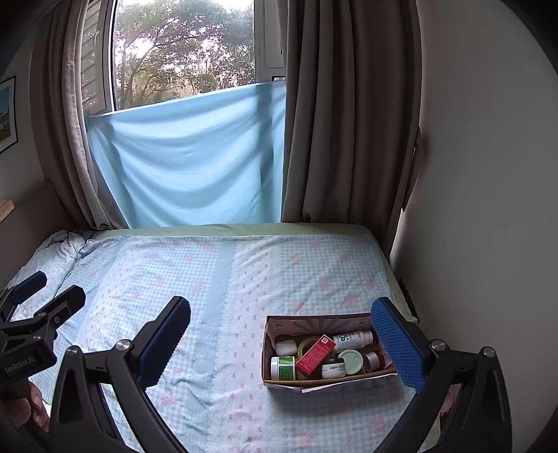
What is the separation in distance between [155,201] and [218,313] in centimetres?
88.8

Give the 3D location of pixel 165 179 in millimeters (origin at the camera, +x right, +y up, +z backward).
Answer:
(-641, 333, -1052)

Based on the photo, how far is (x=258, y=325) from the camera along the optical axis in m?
0.589

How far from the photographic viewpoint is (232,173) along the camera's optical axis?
3.466 feet

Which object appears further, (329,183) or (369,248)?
(329,183)

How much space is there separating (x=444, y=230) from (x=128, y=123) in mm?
1552

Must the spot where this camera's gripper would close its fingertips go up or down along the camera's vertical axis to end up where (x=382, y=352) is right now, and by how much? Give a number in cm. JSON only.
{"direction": "down", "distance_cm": 26.3}

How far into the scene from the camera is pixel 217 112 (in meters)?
0.860

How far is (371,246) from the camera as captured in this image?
31.89 inches

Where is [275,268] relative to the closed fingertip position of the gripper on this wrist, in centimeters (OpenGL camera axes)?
(-1.3, -7.2, -62.8)

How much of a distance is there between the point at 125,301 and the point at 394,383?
3.021ft

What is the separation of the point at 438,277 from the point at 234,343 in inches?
28.59

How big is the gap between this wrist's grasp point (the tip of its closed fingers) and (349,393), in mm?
479

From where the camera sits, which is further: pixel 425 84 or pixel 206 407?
pixel 425 84

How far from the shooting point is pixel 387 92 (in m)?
0.609

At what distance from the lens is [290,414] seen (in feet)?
1.249

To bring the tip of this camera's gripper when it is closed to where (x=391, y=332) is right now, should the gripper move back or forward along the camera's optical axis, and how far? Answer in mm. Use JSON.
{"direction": "back", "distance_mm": 39}

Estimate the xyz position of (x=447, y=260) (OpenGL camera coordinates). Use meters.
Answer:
(0.582, -0.075, -0.566)

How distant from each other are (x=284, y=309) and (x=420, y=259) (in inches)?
23.35

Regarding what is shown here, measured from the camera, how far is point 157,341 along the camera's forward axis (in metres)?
0.074

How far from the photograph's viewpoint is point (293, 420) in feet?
1.203

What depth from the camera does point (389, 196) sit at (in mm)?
848

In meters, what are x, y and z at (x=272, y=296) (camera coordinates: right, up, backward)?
(-0.019, -0.186, -0.666)

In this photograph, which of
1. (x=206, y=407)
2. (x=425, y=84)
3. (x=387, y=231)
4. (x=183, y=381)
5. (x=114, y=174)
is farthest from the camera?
(x=114, y=174)

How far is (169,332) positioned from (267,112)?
3.314 ft

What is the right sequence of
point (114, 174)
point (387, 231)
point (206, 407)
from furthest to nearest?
point (114, 174) → point (387, 231) → point (206, 407)

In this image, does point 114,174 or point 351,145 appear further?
point 114,174
